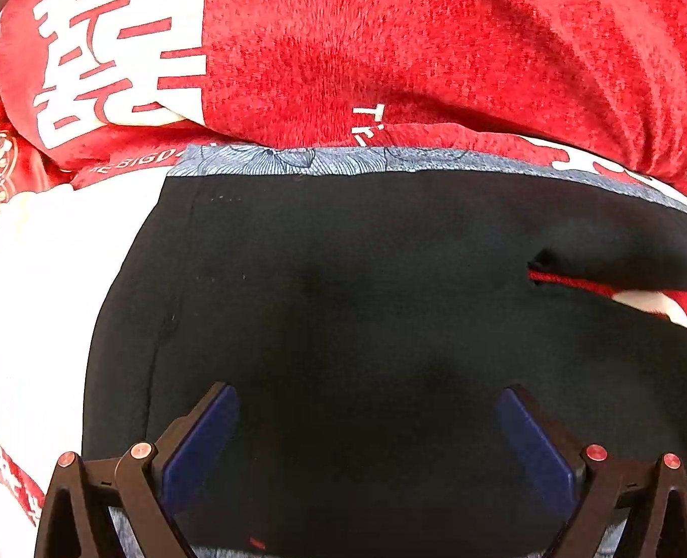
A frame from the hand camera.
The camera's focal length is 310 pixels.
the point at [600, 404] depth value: 12 cm.
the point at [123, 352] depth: 16 cm.
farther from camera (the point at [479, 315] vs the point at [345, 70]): The point at [345, 70].
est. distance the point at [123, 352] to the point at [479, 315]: 22 cm.
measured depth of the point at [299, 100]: 29 cm.
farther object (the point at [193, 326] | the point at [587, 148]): The point at [587, 148].
